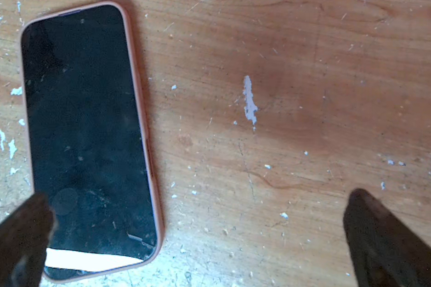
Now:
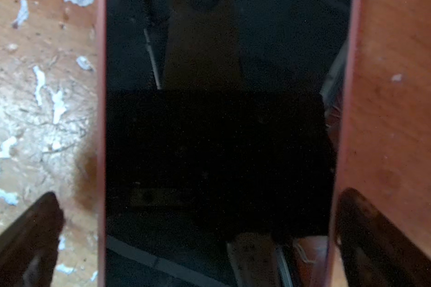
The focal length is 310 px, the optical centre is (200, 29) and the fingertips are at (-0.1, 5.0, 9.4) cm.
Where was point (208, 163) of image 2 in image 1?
[84, 154]
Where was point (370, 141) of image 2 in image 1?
[170, 123]
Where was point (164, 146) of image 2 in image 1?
[61, 151]
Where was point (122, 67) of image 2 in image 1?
[36, 117]
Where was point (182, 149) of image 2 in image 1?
[69, 150]
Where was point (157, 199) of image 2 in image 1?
[61, 180]
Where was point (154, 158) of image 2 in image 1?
[57, 159]
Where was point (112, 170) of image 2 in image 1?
[37, 174]
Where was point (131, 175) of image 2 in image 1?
[46, 174]
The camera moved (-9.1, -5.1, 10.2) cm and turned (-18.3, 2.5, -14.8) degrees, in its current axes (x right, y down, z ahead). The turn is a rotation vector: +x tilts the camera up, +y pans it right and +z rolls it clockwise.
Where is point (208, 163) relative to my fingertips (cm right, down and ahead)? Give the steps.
Match in image 1: (84, 154)
Lens distortion: small
Without the rotation = (84, 154) rotated by (18.3, -2.5, 14.8) degrees = (61, 18)
Shift in x = 61 - 208 = -147 px
Pixels from centre = 61 - 200 = -139 px
Depth = (focal length * move right - pixels from centre * move ahead) / shift = (310 * (-9.1) - (-139) * 10.2) / (-147) = (-2821 - (-1417.8)) / (-147) = -1403.2 / (-147) = 9.5 cm
Right of the camera: about 0.3 cm
Down from the camera: about 3.8 cm
From the fingertips = (right, down, depth) - fingertips = (0.3, 3.8, 9.5) - (-0.1, 5.0, 9.4) = (0.4, -1.2, 0.1) cm
Between the fingers? maybe
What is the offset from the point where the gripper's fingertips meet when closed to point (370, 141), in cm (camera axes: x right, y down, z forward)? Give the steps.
Match in image 1: (170, 123)
Lens distortion: small
Without the rotation = (170, 123) rotated by (18.3, -2.5, 14.8) degrees = (148, 11)
Shift in x = 148 - 370 = -222 px
Pixels from centre = 148 - 200 = -52 px
Depth = (focal length * move right - pixels from centre * move ahead) / shift = (310 * (-9.1) - (-52) * 10.2) / (-222) = (-2821 - (-530.4)) / (-222) = -2290.6 / (-222) = 10.3 cm
Right of the camera: about 5.7 cm
Down from the camera: about 3.5 cm
From the fingertips = (right, down, depth) - fingertips = (5.7, 3.5, 10.3) - (-0.1, 5.0, 9.4) = (5.8, -1.5, 0.9) cm
Between the fingers? no
